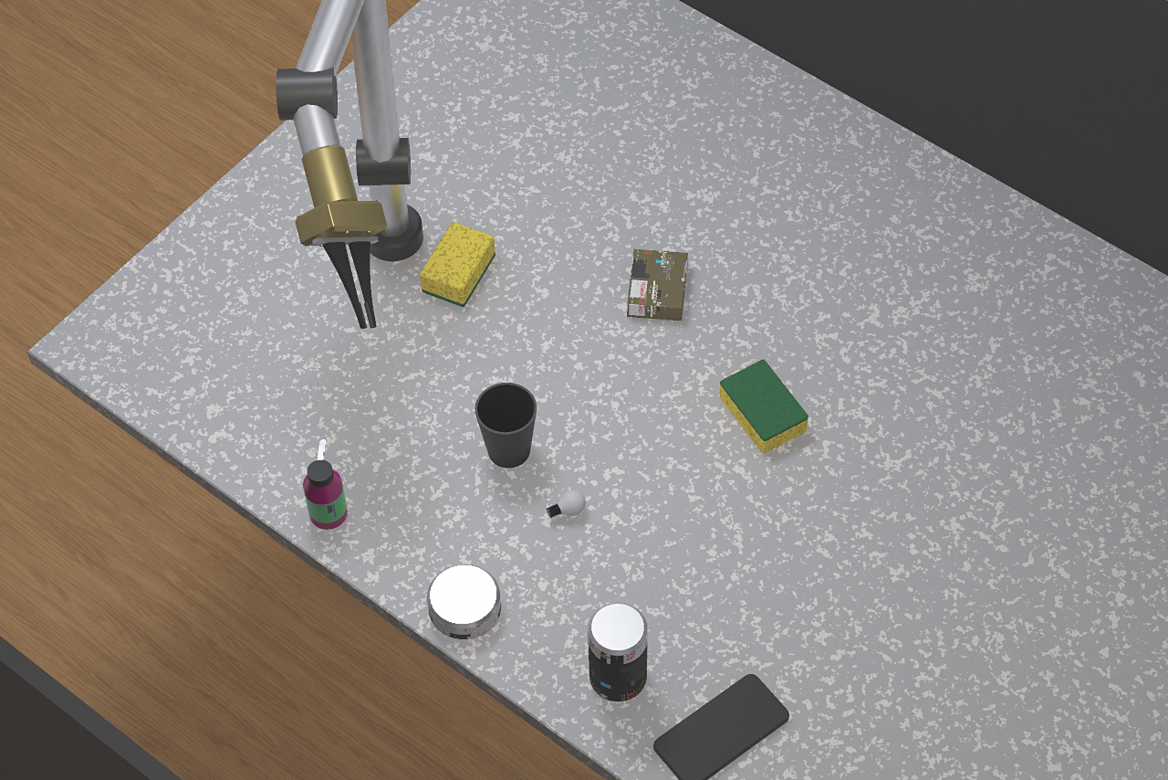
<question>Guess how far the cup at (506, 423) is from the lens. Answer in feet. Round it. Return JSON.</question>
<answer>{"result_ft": 9}</answer>
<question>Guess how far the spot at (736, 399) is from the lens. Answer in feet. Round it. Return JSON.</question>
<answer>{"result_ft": 9}</answer>
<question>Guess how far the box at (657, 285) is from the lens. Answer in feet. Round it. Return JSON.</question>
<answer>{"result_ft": 10}</answer>
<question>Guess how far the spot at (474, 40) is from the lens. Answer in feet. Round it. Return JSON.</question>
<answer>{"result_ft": 11}</answer>
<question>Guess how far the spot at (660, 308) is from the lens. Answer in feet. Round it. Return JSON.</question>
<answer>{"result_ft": 10}</answer>
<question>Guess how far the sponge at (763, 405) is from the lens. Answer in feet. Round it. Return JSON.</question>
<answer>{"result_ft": 9}</answer>
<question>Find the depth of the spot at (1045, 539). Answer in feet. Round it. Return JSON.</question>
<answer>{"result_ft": 9}</answer>
